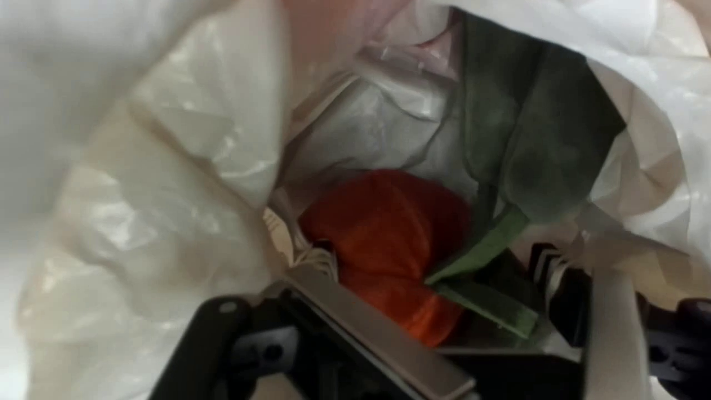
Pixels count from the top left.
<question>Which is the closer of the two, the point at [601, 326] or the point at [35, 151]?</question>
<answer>the point at [601, 326]</answer>
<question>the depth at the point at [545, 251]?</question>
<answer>15.2 centimetres</answer>
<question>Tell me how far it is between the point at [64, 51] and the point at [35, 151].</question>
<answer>5.1 centimetres</answer>
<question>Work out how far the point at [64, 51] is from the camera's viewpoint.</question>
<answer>15.9 centimetres</answer>
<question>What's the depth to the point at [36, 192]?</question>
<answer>19.1 centimetres</answer>
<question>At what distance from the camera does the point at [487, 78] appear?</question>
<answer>16.7 centimetres</answer>
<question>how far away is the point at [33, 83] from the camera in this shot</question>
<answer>16.6 centimetres</answer>
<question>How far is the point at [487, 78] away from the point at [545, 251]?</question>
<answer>7.3 centimetres</answer>
